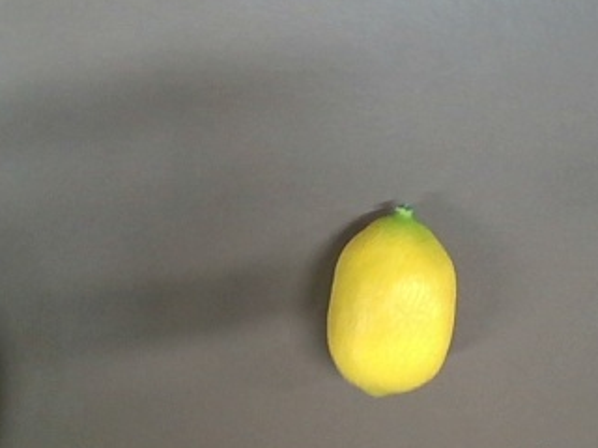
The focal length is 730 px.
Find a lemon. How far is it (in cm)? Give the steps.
Pixel: (389, 329)
Opposite edges: (391, 213), (391, 392)
Size in pixels = 392 - 213 = 179 px
Actual size ≈ 8.6 cm
Depth = focal length × actual size / size in pixels = 730 × 8.6 / 179 = 35.1 cm
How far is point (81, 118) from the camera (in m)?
0.360
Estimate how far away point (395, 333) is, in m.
0.334
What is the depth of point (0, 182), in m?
0.366
